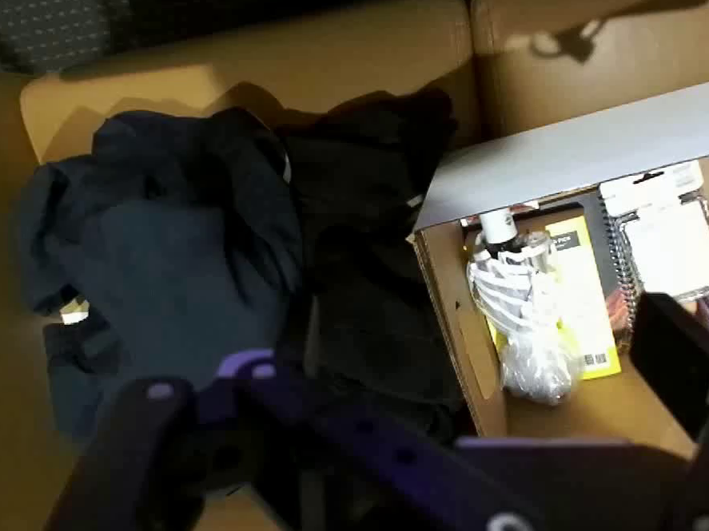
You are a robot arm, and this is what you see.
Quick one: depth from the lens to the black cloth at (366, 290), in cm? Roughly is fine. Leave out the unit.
58

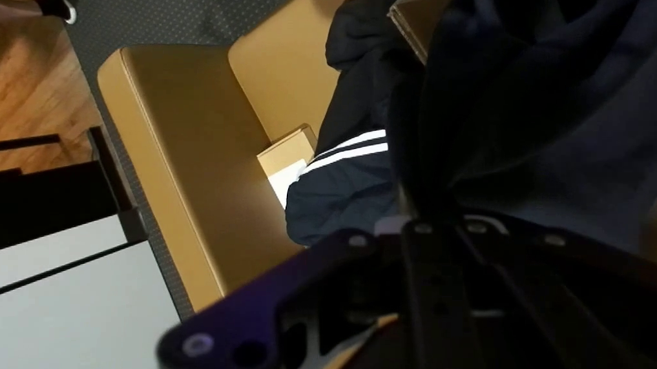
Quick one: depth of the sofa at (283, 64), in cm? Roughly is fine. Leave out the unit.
95

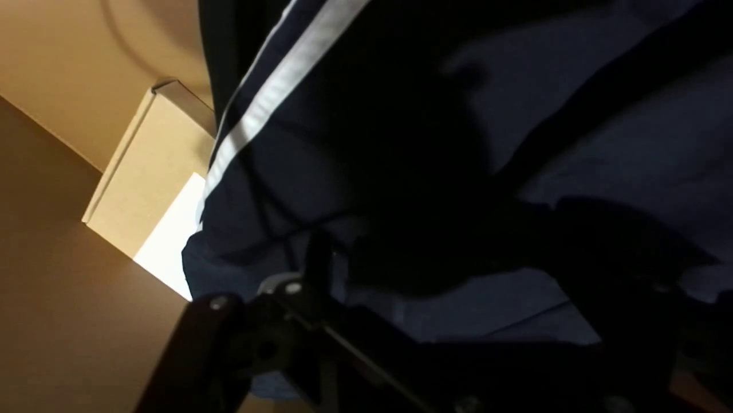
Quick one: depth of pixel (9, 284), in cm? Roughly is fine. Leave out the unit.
28

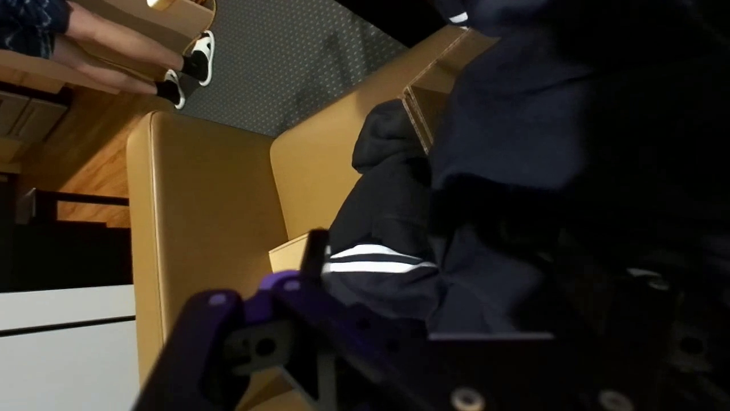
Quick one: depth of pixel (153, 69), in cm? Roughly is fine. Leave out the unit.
215

